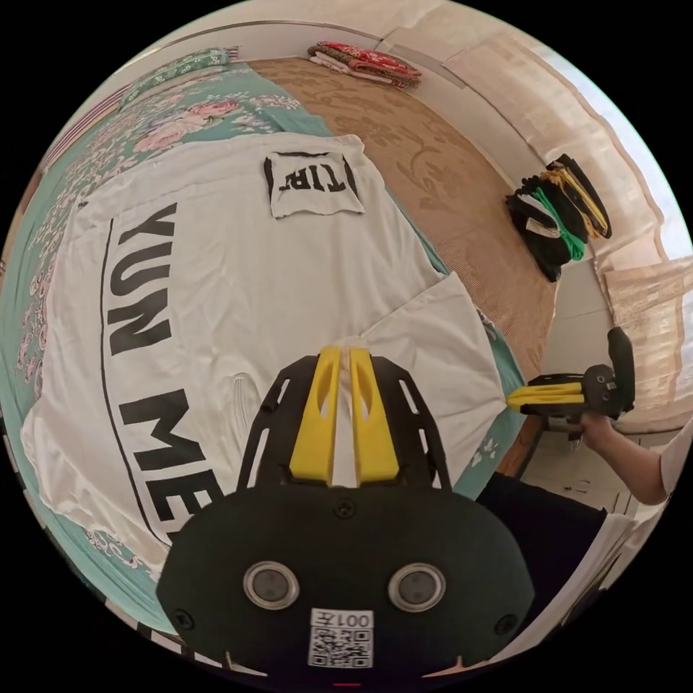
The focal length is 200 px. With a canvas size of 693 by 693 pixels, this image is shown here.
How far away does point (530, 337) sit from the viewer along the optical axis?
39.9cm

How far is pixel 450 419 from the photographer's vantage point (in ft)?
0.848

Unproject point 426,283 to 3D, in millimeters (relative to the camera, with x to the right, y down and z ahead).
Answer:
(121, -107, 294)

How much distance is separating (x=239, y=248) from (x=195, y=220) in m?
0.084

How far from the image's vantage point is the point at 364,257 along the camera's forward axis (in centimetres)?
26.6

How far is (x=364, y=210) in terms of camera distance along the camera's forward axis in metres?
0.281

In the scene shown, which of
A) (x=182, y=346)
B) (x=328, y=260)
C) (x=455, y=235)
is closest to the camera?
(x=182, y=346)

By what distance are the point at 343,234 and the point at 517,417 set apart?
476mm

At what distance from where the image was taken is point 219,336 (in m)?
0.190

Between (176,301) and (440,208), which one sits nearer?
(176,301)

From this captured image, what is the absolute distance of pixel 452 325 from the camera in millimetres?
279

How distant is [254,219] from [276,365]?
0.194 m

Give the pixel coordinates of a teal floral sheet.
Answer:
(181,109)

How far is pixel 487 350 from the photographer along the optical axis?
0.290 metres

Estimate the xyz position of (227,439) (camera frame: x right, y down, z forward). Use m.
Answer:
(-0.129, 0.093, 0.180)

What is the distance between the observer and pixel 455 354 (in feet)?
0.902

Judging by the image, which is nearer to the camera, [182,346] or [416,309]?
[182,346]

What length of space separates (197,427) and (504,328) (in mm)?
549

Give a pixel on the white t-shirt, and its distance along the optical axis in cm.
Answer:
(238, 288), 20.3 cm
